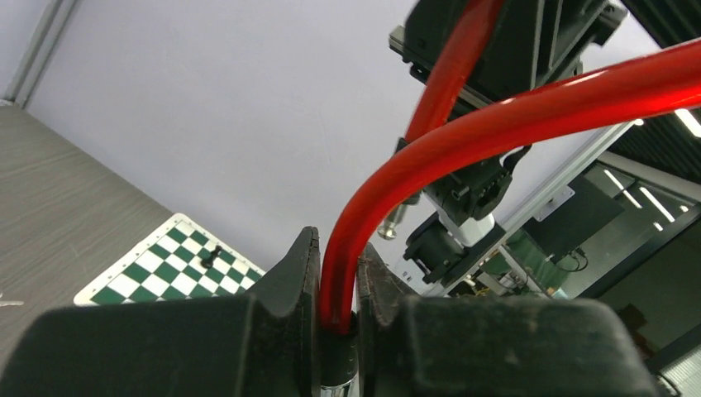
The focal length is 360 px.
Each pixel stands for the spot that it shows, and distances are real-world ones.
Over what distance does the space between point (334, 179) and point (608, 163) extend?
5.533 metres

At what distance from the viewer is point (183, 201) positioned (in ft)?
2.772

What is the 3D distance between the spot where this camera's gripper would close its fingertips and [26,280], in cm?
56.9

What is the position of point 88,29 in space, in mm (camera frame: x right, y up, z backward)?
(-532, 345, -716)

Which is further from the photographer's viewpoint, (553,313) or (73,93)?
(73,93)

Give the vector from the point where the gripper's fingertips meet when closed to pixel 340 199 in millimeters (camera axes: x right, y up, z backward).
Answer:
(-19, 18, -699)

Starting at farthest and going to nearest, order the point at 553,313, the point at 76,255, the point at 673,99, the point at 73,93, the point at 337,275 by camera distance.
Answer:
1. the point at 73,93
2. the point at 76,255
3. the point at 337,275
4. the point at 673,99
5. the point at 553,313

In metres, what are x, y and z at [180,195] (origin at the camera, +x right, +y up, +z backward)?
(-0.401, 0.009, -0.840)

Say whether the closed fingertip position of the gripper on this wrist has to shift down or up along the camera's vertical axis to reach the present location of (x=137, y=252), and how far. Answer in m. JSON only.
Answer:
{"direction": "down", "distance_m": 0.079}

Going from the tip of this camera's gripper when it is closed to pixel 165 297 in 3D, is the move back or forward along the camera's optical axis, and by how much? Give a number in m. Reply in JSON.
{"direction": "forward", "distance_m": 0.472}

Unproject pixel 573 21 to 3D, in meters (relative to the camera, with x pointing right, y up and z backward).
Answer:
(0.102, 0.081, -0.161)

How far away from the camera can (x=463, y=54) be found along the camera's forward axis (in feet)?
0.438

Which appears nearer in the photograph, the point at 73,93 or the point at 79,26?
the point at 79,26

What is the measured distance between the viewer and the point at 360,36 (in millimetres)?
723

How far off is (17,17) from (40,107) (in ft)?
0.630

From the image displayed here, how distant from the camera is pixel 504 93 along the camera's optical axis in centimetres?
15.4

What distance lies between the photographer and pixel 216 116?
778 millimetres

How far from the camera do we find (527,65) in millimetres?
137

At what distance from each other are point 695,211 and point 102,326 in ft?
18.527

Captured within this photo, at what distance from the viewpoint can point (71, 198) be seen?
2.111ft

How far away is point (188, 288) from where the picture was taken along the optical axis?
67.1 cm

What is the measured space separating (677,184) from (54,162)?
18.097ft

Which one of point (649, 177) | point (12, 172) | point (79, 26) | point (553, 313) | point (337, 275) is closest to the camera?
point (553, 313)

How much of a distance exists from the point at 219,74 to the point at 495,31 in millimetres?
726

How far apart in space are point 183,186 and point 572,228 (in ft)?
3.217

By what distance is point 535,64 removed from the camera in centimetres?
13.8

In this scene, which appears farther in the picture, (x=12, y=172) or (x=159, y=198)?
(x=159, y=198)
